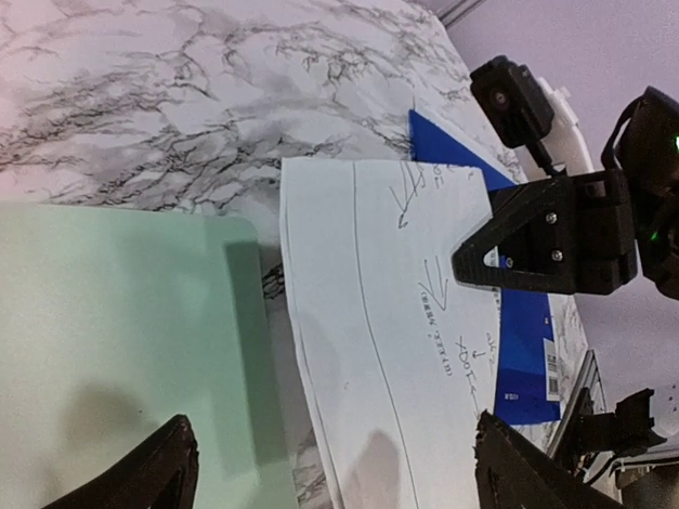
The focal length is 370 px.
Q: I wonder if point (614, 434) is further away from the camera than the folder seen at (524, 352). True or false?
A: True.
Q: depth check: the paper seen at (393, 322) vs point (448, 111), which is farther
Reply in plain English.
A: Of the paper seen at (393, 322) and point (448, 111), the one sitting further away is point (448, 111).
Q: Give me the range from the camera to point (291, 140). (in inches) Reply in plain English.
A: Seen from the camera, point (291, 140) lies at a depth of 10.1 inches.
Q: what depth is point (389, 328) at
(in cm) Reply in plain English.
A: The estimated depth of point (389, 328) from the camera is 14.5 centimeters.
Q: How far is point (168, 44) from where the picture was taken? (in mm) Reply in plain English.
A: In camera coordinates, point (168, 44) has a depth of 214 millimeters.
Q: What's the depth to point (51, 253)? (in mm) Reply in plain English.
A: Relative to the camera, point (51, 253) sits at a depth of 139 millimeters.
